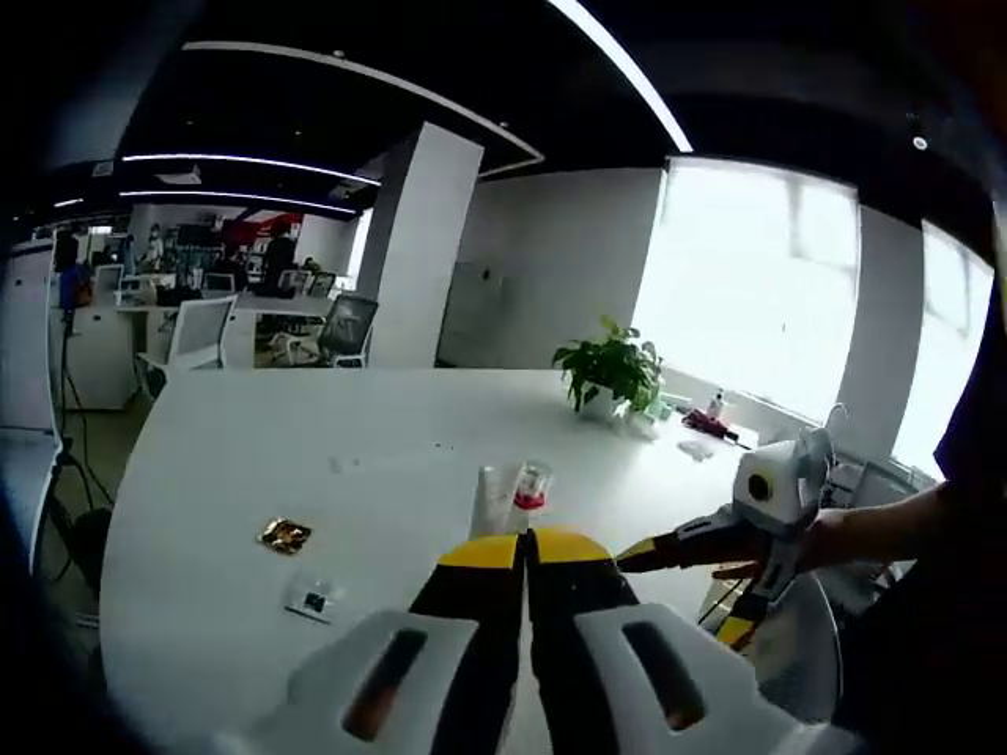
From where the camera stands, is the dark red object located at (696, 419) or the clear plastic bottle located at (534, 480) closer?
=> The clear plastic bottle.
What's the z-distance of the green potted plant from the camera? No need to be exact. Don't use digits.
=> One hundred six centimetres.
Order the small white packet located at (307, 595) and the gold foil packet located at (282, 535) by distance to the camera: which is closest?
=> The small white packet.
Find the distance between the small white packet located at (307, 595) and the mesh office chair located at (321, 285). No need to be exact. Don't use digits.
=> Three hundred eighty-eight centimetres.
